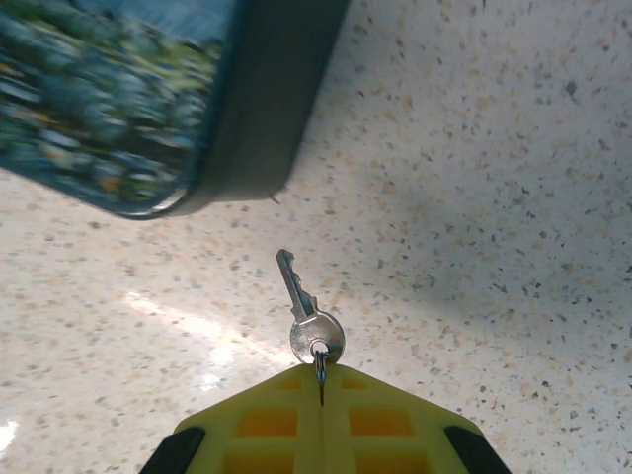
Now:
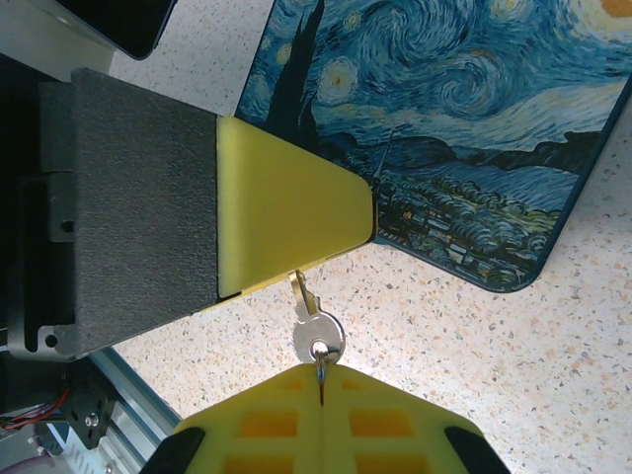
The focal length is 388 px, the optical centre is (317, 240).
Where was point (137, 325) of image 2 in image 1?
moved
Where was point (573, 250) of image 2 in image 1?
[323, 146]
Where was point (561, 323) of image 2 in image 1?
[315, 249]
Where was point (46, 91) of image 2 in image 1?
out of view
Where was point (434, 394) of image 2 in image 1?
[174, 367]
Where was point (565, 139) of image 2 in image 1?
out of view
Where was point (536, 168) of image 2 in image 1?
out of view
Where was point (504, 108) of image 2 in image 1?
out of view
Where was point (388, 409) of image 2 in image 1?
on the gripper
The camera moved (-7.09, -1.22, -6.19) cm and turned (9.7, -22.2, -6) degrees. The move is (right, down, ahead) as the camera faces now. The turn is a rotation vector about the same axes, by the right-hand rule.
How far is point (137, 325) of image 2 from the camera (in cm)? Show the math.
Same point in image 1: it moved, so can't triangulate
Estimated depth ≈ 7.6 cm
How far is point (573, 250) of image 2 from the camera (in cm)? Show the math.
Same point in image 1: (323, 146)
Lens distortion: small
Without the rotation = (323, 146) rotated by (-9.7, 22.2, 6) degrees = (487, 218)
Shift in x = 487 − 573 = -86 px
Pixels from centre = 487 − 317 = 170 px
Depth = (focal length × move right − pixels from centre × move ahead) / shift = (388 × (-7.09) − 170 × (-6.19)) / (-86) = (-2750.92 − (-1052.3)) / (-86) = -1698.62 / (-86) = 19.8 cm
